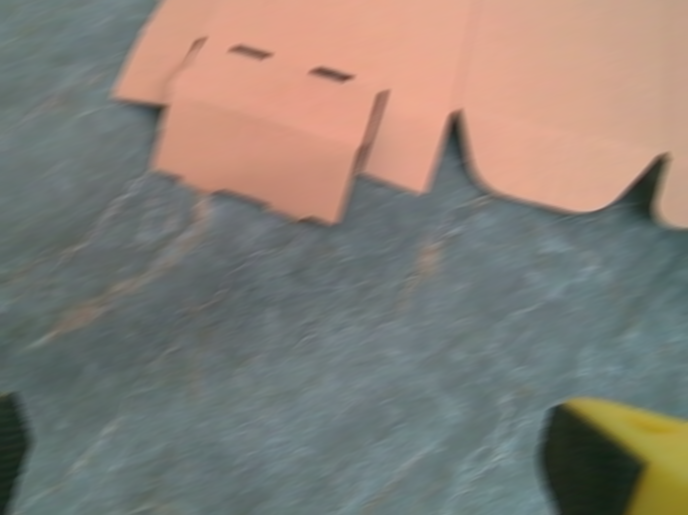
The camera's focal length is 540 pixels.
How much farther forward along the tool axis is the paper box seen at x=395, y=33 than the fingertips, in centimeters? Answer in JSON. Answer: {"answer_cm": 24.4}
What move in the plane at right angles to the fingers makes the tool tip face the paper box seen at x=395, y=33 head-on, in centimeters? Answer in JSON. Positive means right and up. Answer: {"right_cm": 6.0, "up_cm": 3.8}
